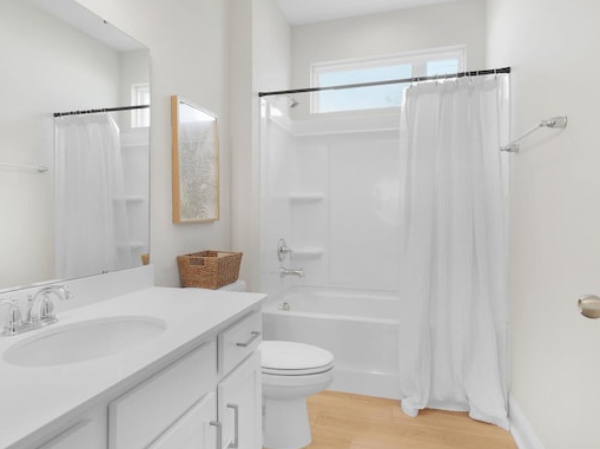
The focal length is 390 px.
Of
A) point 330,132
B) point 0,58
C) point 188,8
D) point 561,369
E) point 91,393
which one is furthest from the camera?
point 330,132

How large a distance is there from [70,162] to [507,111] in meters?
2.24

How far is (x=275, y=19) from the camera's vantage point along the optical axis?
3064 millimetres

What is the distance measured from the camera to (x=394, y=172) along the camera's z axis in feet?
10.6

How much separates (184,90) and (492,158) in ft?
5.75

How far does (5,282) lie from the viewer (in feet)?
3.60

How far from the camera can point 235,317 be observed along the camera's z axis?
1.24m

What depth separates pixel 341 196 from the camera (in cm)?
337

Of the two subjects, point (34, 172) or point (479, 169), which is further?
point (479, 169)

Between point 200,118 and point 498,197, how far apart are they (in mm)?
1734

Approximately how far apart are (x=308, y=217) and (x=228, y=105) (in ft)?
4.15

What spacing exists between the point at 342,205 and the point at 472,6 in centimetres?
188

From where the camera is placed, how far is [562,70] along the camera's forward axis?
59.1 inches

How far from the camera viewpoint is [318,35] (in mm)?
3429

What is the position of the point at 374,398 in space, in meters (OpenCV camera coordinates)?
(0.46, 1.08, 2.44)

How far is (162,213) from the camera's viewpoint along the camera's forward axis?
1870 millimetres

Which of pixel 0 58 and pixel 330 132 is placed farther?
pixel 330 132

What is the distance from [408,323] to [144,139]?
1.77m

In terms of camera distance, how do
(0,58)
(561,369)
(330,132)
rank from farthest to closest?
(330,132) → (561,369) → (0,58)

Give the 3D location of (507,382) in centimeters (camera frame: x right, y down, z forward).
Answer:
(116, 88, 223)

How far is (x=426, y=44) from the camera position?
3196mm

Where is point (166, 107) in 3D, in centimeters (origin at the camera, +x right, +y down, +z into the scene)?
(-66, -58, 188)

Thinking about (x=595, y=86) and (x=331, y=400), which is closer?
(x=595, y=86)
